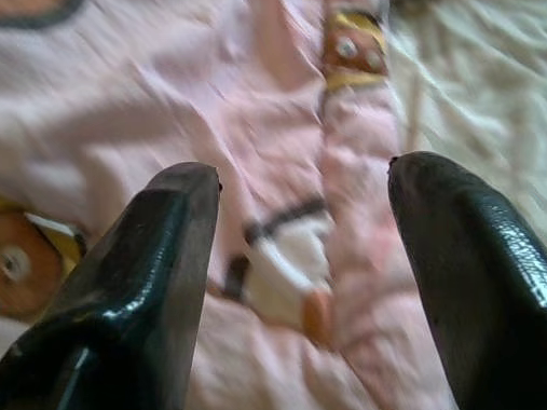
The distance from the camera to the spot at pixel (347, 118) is 23.4 cm.
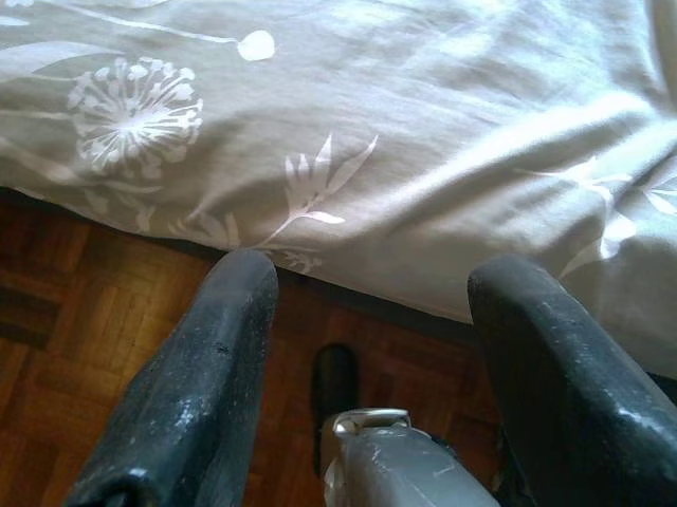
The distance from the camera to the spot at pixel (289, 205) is 25.5 cm.
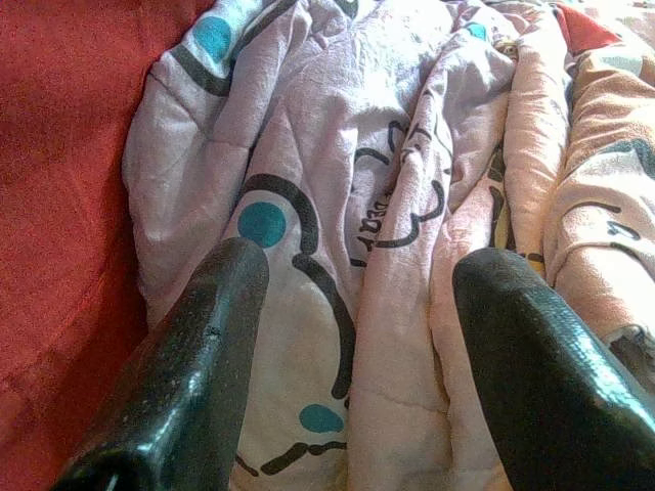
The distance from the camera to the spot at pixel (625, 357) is 14.9 cm.
